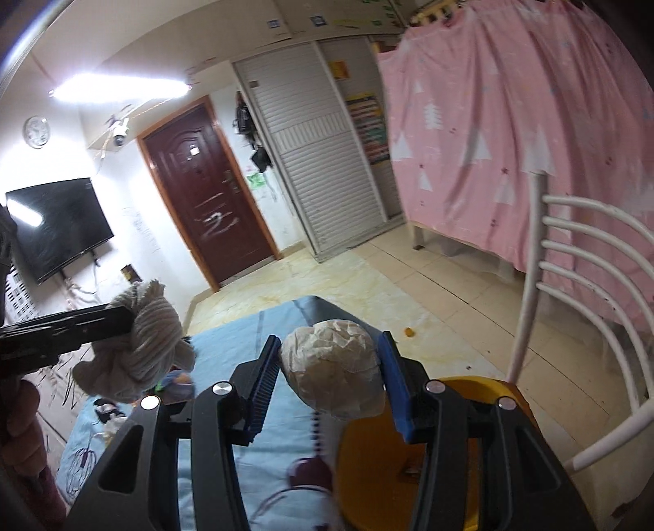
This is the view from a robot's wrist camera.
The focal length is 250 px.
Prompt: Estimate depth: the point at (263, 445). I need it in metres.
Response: The camera is 0.18 m from the point at (263, 445).

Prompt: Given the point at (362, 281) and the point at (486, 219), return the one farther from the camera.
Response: That's the point at (362, 281).

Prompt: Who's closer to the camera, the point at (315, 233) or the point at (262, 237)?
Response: The point at (315, 233), I think.

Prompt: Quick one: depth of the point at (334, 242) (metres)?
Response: Depth: 2.30 m.

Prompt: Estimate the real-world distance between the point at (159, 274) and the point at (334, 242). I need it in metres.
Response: 1.77 m

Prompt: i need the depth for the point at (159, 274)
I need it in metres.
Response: The point at (159, 274) sits about 2.10 m away.

